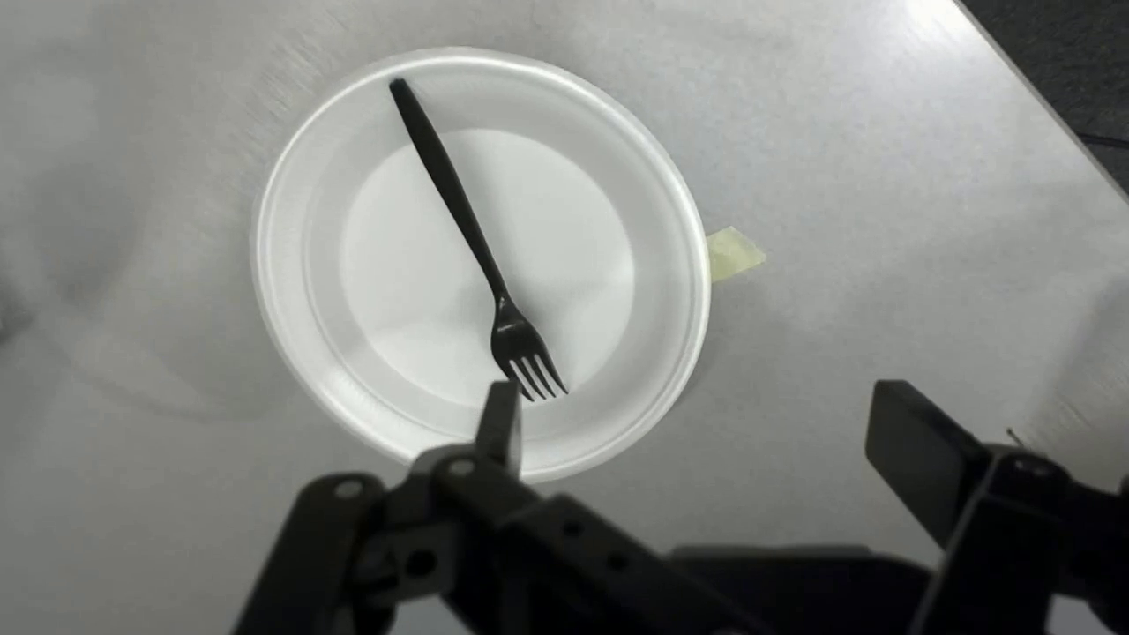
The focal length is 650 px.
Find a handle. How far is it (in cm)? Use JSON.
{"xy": [421, 130], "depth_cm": 28.4}
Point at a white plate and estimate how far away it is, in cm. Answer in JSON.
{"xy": [374, 292], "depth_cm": 34.1}
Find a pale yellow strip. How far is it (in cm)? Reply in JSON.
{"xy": [735, 254], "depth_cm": 31.9}
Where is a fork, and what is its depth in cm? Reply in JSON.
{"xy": [519, 351], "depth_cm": 33.5}
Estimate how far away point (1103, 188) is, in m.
0.29
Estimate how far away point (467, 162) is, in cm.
31.0
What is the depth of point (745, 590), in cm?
8.8
